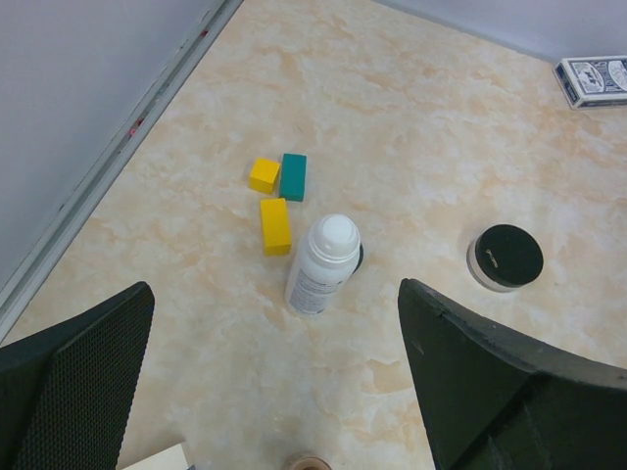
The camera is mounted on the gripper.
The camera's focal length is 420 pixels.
(1) Does the black round compact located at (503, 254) need to be pushed right or left to be horizontally centred in the photo?
Solution: Left
(2) Does the teal block located at (293, 170) fall inside a 12 cm radius around the gripper's fingertips? Return a boolean.
Solution: False
(3) Left or right: which way does the black round compact travel to reach the white bottle in this shot?
Solution: Left
